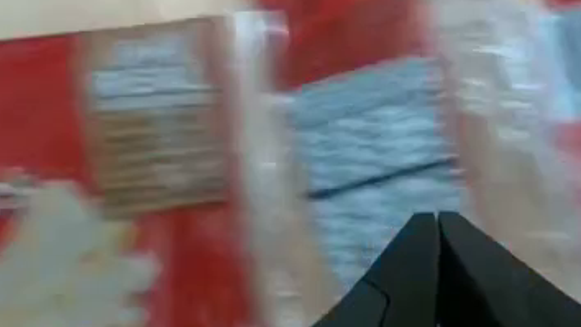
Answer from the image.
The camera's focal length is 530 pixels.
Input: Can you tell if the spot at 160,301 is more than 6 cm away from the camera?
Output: Yes
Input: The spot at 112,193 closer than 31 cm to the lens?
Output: Yes
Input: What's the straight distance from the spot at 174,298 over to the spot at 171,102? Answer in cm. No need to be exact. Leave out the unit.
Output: 5
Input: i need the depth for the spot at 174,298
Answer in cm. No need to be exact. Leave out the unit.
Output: 13
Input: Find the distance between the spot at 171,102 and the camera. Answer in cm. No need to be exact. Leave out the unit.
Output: 14
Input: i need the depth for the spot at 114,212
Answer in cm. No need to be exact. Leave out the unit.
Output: 14
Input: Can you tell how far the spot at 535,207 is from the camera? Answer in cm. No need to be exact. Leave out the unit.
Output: 14
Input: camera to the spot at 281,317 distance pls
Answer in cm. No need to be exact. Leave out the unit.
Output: 13
